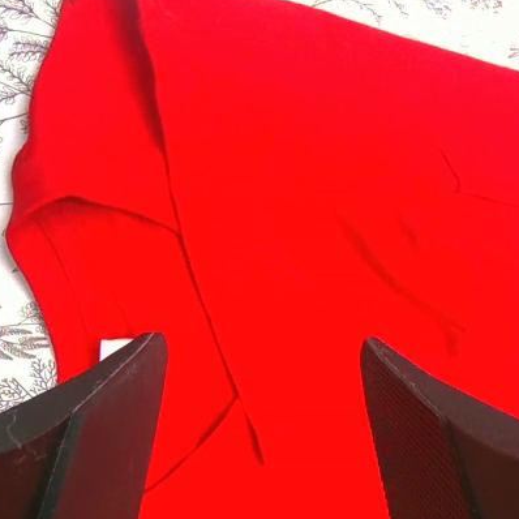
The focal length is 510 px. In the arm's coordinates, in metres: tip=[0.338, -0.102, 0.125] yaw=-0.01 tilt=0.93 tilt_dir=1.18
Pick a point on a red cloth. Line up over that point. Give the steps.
Red cloth: pixel (266, 181)
Going straight down, the gripper lands at: (164, 315)
Error right in the picture: about 0.051 m
Error up in the picture: about 0.067 m
Picture right, in the arm's axes = (cos(yaw), sin(yaw)) = (cos(-0.01), sin(-0.01)) = (1.000, -0.010)
Picture up, in the arm's axes = (-sin(yaw), cos(yaw)) = (0.010, 1.000)
Move = error right * picture right + error up * picture up = 0.051 * (1.000, -0.010) + 0.067 * (0.010, 1.000) = (0.052, 0.066) m
Goal = tip + move = (0.338, -0.102) + (0.052, 0.066) = (0.390, -0.036) m
Length of the move = sqrt(0.052^2 + 0.066^2) = 0.084 m
Lined up to begin with (within 0.02 m)? 0.084 >= 0.02, so no
